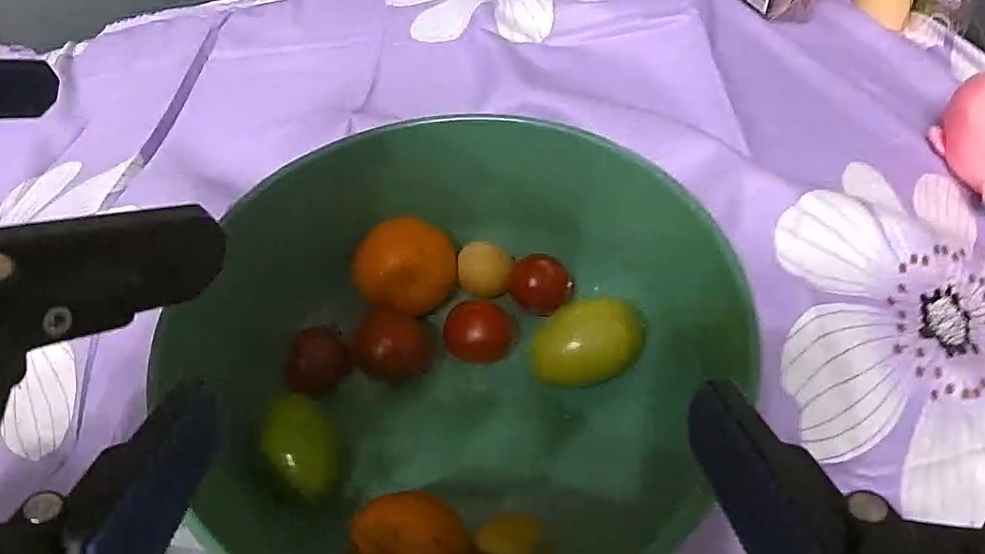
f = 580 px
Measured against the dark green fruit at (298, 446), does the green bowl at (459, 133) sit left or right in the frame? right
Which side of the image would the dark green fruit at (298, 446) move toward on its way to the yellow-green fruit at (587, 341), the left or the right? right
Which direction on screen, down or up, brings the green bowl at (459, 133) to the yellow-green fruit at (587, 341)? down
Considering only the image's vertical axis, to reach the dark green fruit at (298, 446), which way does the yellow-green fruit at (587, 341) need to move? down
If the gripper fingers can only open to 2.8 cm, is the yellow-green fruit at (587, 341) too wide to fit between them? yes
